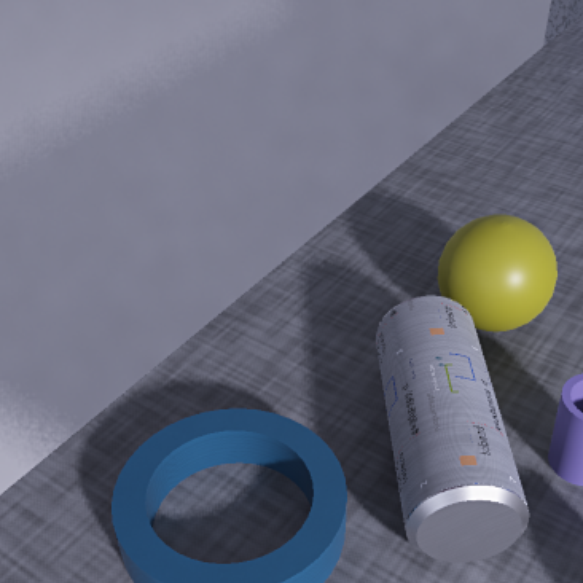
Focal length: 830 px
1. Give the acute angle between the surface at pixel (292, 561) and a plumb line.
~90 degrees
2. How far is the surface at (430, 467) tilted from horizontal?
~36 degrees
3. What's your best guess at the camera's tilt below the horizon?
~38 degrees
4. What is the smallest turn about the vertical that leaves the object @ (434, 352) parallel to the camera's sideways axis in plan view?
~88 degrees
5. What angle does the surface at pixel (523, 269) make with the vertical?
~38 degrees
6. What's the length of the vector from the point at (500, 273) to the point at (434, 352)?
~8 cm
